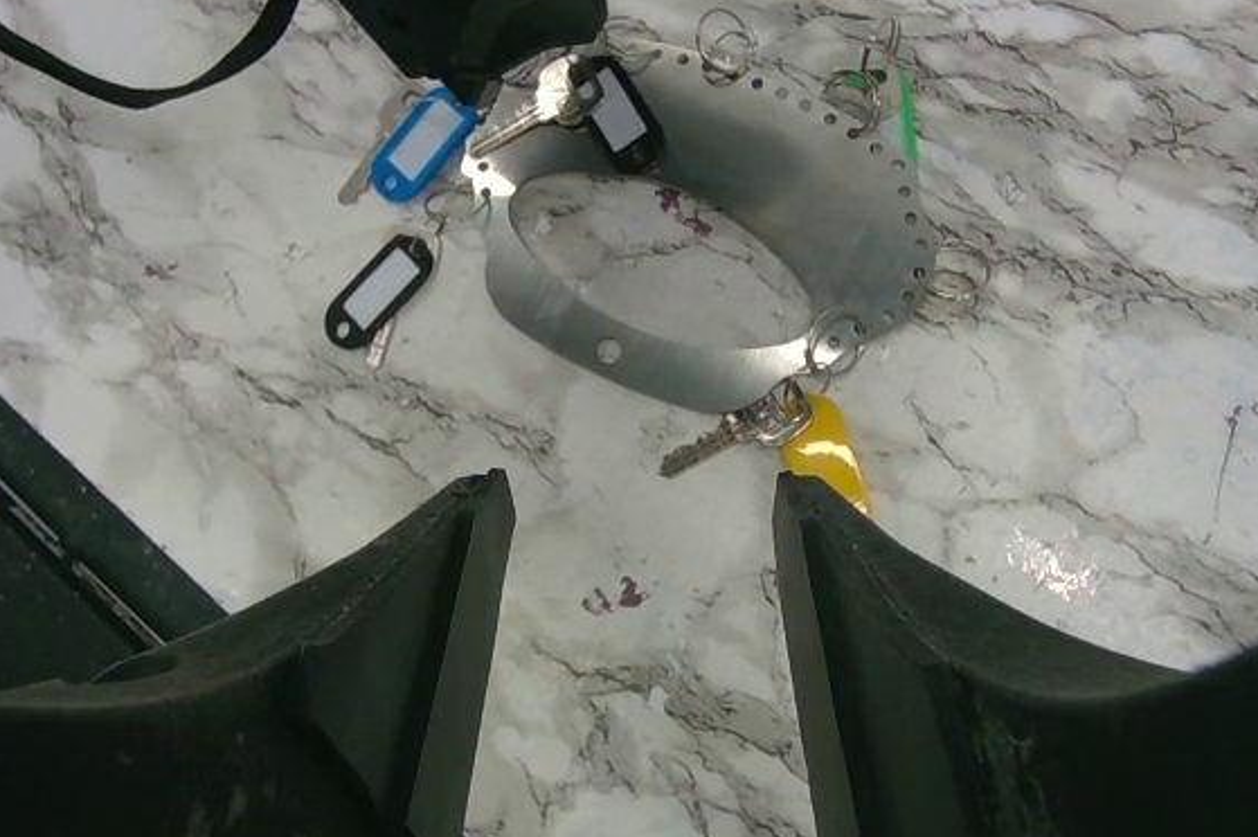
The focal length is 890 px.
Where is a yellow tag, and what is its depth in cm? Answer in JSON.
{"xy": [822, 453], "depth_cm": 28.3}
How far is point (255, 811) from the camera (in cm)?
6.3
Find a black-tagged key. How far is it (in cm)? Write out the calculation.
Location: (401, 268)
Opposite edges: (333, 342), (427, 239)
Size in pixels = sqrt((427 - 333)^2 + (342 - 239)^2) = 139 px
Real size: about 5.1 cm
Distance = focal length * real size / size in pixels = 890 * 5.1 / 139 = 32.7 cm
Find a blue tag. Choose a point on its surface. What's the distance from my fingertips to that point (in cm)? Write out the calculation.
Where the fingertips would meet: pixel (636, 498), depth: about 14.9 cm
Blue tag: pixel (442, 122), depth: about 32.3 cm
Ahead = object depth - fingertip depth = 32.3 - 14.9 = 17.4 cm
Right of the fingertips: about -7.8 cm
Down from the fingertips: about -11.5 cm
Total distance = sqrt(ahead^2 + right^2 + down^2) = sqrt(17.4^2 + (-7.8)^2 + (-11.5)^2) = 22.3 cm
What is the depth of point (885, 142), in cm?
29.9
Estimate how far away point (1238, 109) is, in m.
0.286
